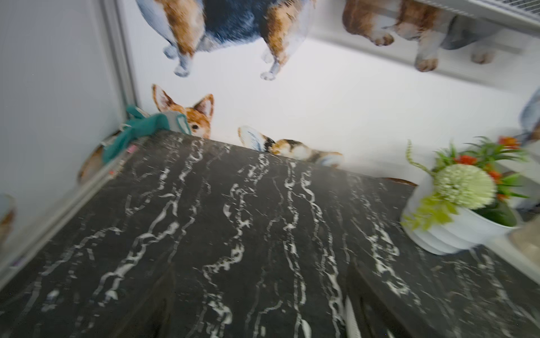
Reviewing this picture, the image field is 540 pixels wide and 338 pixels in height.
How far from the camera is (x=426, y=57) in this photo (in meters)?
0.39

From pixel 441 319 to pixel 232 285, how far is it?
0.30 metres

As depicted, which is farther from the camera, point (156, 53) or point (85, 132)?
point (156, 53)

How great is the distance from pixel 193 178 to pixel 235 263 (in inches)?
6.91

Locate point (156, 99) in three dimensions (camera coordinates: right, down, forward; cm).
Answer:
(-26.2, -14.8, 46.0)

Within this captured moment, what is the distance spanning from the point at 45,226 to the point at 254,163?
345mm

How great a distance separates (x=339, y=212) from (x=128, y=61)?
1.737ft

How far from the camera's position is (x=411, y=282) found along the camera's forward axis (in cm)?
30.5

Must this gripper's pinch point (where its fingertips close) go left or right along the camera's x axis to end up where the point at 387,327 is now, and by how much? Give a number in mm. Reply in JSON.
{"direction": "right", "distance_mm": 43}

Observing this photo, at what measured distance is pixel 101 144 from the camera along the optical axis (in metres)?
0.37

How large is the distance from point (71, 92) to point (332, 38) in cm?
46.7

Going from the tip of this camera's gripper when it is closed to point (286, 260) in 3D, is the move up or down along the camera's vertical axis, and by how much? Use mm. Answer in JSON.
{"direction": "down", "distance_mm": 86}

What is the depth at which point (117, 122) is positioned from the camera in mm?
407

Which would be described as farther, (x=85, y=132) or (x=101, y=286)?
(x=85, y=132)

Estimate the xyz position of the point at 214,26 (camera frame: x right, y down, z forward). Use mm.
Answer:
(-99, -257, 374)

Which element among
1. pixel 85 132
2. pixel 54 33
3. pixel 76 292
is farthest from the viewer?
pixel 85 132

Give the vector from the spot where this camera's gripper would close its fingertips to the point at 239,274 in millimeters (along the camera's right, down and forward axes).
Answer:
(-34, 91, 165)

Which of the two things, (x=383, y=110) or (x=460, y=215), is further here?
(x=383, y=110)

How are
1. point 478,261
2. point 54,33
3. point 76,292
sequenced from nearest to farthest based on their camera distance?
point 76,292 → point 54,33 → point 478,261

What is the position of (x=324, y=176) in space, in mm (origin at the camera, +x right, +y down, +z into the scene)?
(149, 27, 462)

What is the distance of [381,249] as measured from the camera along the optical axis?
339mm

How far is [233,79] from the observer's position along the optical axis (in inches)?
16.88

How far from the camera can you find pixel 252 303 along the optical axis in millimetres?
239

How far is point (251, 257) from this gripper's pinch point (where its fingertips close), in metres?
0.20

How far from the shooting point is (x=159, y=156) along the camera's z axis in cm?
39.6

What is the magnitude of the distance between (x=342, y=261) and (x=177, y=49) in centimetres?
49.7

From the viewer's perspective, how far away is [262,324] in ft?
0.74
